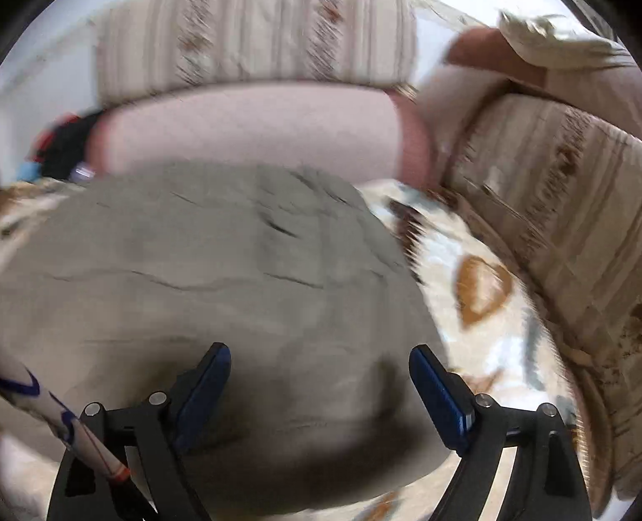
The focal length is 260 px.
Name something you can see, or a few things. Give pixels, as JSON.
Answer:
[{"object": "patterned sleeve", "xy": [44, 401]}]

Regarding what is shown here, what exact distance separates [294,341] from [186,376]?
64 mm

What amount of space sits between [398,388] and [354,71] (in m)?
0.58

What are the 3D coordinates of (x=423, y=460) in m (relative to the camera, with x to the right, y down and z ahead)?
(0.053, 0.101, 0.093)

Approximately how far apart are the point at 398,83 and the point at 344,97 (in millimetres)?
160

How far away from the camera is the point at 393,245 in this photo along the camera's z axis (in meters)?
0.21

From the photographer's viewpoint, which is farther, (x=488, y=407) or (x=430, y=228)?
(x=430, y=228)

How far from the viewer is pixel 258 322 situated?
0.438 ft

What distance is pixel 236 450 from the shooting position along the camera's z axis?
8.4 centimetres

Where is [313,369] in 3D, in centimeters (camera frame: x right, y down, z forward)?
(-0.4, 5.3, 11.8)

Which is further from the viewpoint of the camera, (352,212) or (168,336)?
(352,212)

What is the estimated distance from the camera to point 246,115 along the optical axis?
1.355 feet

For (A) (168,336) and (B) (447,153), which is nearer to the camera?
(A) (168,336)

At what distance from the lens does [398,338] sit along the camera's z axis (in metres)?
0.13

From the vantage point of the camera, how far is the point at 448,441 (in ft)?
0.20

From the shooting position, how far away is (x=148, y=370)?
9.5 cm

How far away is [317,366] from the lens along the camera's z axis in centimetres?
11.9

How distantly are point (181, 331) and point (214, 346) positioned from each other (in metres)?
0.03
